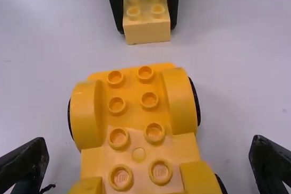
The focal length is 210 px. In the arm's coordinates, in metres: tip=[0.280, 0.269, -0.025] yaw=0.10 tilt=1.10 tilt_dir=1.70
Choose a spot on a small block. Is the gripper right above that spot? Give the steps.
Small block: at (147, 34)
Where the gripper would land: (149, 148)
Gap right in the picture ≈ -0.001 m
Gap up in the picture ≈ 0.080 m
Picture right, in the arm's axes = (cos(yaw), sin(yaw)) = (cos(0.10), sin(0.10)) = (0.995, 0.100)
Picture up, in the arm's axes = (-sin(yaw), cos(yaw)) = (-0.100, 0.995)
Move = gap right * picture right + gap up * picture up = -0.001 * (0.995, 0.100) + 0.080 * (-0.100, 0.995) = (-0.009, 0.080) m
Goal = tip + move = (0.280, 0.269) + (-0.009, 0.080) = (0.271, 0.349) m
Distance to move = sqrt((-0.009)^2 + 0.080^2) = 0.081 m
Lined up (within 0.02 m)? 0.081 >= 0.02, so no
